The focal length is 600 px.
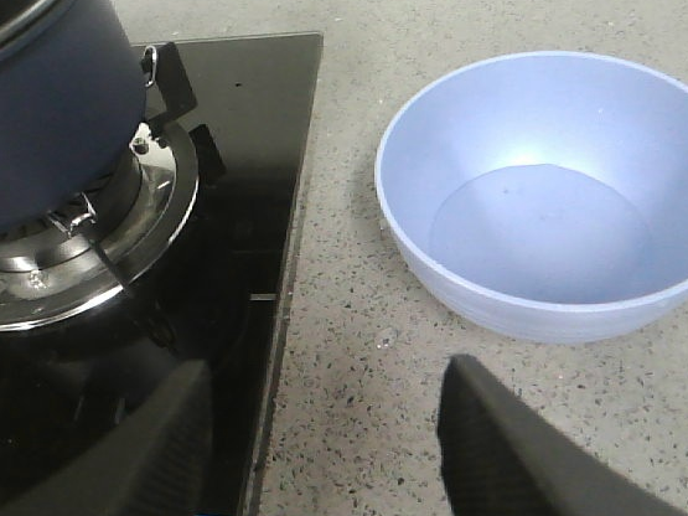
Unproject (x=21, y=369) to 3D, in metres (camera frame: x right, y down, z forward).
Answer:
(-0.164, 0.056, 0.311)

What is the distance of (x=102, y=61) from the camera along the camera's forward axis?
27.6cm

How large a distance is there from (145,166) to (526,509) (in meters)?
0.349

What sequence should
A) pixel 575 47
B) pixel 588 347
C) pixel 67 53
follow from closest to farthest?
pixel 67 53, pixel 588 347, pixel 575 47

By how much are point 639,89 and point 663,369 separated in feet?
0.418

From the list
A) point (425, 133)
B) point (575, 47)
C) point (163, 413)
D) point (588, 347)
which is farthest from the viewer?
point (575, 47)

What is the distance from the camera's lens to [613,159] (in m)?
0.308

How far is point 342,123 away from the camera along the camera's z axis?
40.0 centimetres

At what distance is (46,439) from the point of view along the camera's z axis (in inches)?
11.25

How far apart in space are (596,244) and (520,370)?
0.076 m

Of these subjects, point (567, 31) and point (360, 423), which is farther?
point (567, 31)

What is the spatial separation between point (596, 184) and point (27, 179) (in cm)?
27.6

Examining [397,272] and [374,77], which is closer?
[397,272]

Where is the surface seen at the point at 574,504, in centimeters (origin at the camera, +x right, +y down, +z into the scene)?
(2.6, 2.7, 7.0)

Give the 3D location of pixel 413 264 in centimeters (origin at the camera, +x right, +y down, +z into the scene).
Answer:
(2.9, 0.3, 25.5)

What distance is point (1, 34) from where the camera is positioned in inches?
8.91

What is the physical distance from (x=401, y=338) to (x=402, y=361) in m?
0.013

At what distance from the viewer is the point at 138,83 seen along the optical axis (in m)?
0.316

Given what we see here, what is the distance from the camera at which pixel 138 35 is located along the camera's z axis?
0.501 m

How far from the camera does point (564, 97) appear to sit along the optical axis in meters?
0.308

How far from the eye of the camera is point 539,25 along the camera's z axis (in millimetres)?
432

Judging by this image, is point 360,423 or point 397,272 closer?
point 360,423
